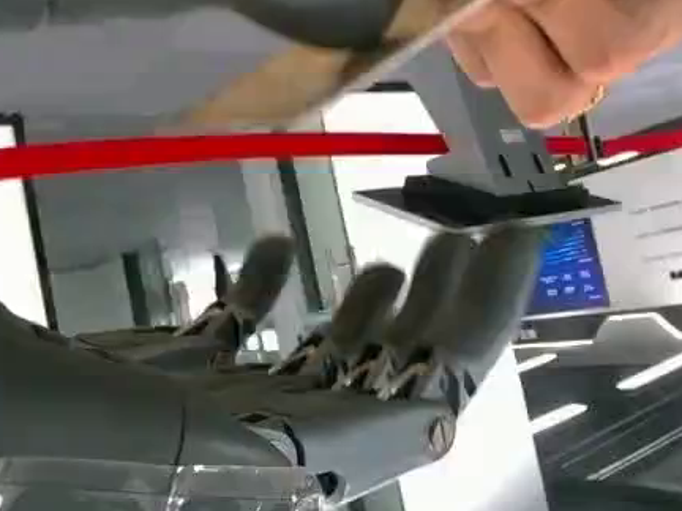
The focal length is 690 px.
1. how far apart the spot at x=461, y=133 and the spot at x=509, y=172
Give it in millimetres. No need to be exact. Write numbers in words.
ninety-seven millimetres
2. how far apart the spot at x=449, y=185 and the spot at x=501, y=144
Give it in millimetres. No need to be exact. Write numbers in words.
one hundred nine millimetres
3. Camera distance of the spot at x=501, y=144 (millimetres)? No need to be exact. Write numbers in words.
one thousand sixty-three millimetres
4. the depth at the spot at x=461, y=133 (millimetres)? No need to be exact. Write numbers in words.
one thousand fifty-six millimetres
5. Say the depth of the spot at x=449, y=185. Give it in millimetres. No need to be exact. Write numbers in words.
one thousand one hundred eleven millimetres
